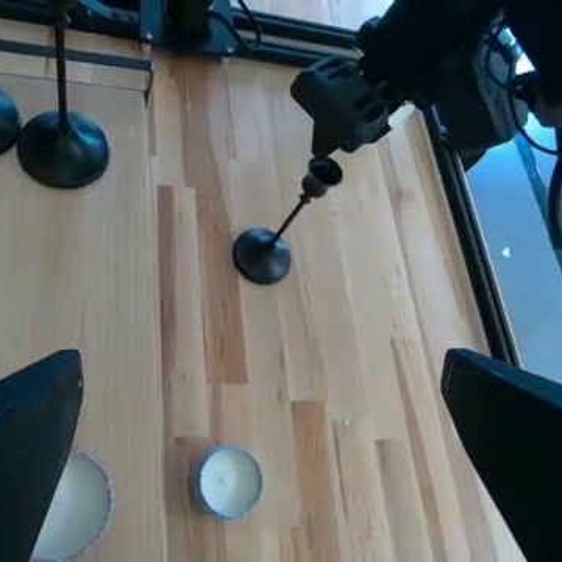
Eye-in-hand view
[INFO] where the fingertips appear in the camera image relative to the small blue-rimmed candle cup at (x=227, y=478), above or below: Above.
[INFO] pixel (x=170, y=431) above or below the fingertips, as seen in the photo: Below.
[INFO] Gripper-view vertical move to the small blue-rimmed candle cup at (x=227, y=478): Down.
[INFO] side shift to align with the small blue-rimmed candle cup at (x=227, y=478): 0.9cm to the left.
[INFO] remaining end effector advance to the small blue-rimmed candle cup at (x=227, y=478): 26.7cm.
